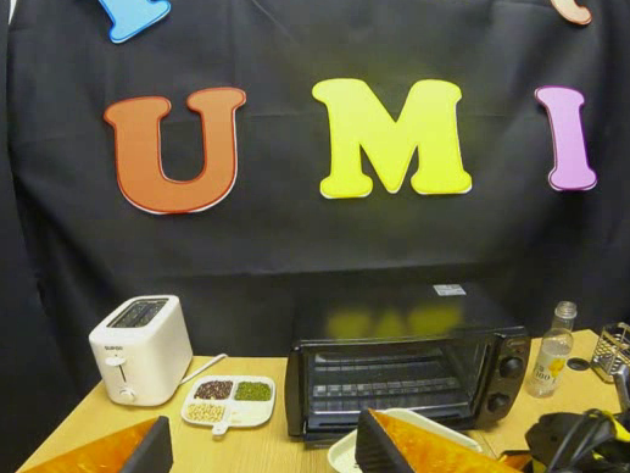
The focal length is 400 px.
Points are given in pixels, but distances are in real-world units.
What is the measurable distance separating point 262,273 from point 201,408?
0.34 metres

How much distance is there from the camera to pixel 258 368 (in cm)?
68.2

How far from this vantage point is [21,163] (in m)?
0.63

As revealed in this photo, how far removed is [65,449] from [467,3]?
1309 mm

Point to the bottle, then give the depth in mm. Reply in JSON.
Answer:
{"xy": [553, 365], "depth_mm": 510}

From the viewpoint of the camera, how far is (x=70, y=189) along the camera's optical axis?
0.68m

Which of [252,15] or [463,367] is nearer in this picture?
[463,367]

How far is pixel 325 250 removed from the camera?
0.80 meters

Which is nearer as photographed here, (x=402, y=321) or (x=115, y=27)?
(x=402, y=321)

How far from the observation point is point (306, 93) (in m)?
0.76

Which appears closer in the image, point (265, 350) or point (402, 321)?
point (402, 321)

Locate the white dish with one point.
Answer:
(350,454)

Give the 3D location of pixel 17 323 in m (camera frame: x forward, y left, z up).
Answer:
(0.606, 0.602, -0.197)

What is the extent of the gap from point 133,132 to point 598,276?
3.890 feet

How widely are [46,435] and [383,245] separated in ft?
3.00

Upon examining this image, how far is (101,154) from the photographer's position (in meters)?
0.70

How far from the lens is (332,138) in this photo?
78.0cm

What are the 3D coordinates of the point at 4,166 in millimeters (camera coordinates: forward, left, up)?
(585, 612, 173)

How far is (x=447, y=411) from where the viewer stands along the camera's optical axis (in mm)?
479
